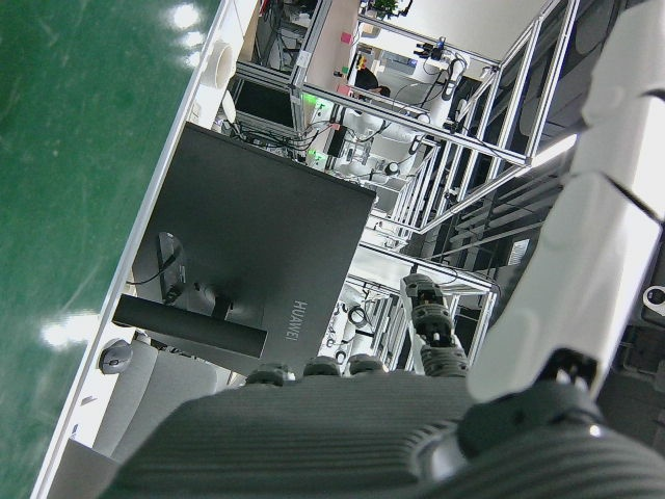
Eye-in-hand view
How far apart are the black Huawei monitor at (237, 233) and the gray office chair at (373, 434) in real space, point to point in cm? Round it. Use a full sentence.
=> In the real scene, the black Huawei monitor at (237, 233) and the gray office chair at (373, 434) are separated by 54cm, point to point.
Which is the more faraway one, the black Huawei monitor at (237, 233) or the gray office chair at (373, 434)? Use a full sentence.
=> In terms of distance to the camera, between the black Huawei monitor at (237, 233) and the gray office chair at (373, 434) the larger belongs to the black Huawei monitor.
